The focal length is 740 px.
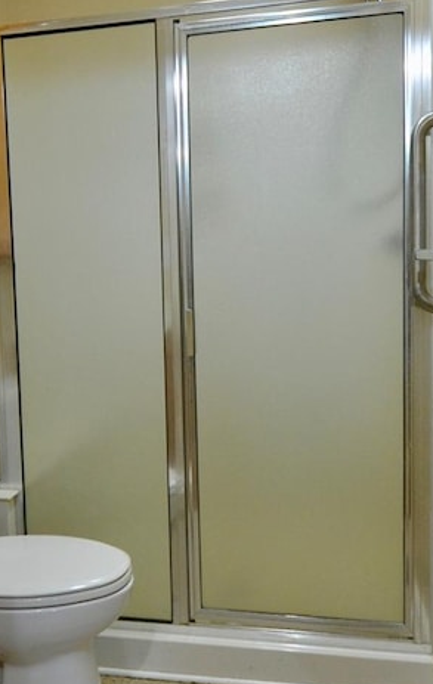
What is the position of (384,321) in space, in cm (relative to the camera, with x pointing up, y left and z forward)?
(6, -47, 215)

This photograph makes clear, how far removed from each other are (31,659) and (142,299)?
1043 mm

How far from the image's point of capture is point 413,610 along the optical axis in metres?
2.19

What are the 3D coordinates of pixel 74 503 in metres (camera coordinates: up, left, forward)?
(-0.51, 0.45, 2.32)

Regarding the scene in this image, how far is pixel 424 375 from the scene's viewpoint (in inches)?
83.4

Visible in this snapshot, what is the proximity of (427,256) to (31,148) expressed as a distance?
125cm

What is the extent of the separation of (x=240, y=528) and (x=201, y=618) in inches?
11.7

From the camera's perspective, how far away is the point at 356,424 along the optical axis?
2.19 meters

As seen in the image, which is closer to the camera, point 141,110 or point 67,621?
point 67,621

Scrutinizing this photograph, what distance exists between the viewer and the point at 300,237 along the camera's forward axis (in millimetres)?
2159

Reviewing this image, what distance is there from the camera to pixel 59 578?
1.71 meters

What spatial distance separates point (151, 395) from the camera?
226cm

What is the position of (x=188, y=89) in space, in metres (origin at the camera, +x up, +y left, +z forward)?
(0.73, 0.09, 2.15)

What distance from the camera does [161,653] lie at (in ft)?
7.22

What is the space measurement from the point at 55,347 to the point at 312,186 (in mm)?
911

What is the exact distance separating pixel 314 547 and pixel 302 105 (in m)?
1.28

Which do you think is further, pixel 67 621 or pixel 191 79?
pixel 191 79

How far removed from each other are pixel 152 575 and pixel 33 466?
0.51 metres

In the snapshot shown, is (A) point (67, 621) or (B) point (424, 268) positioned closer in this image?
(A) point (67, 621)

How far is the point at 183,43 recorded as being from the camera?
2130 mm

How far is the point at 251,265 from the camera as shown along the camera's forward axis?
7.16 feet
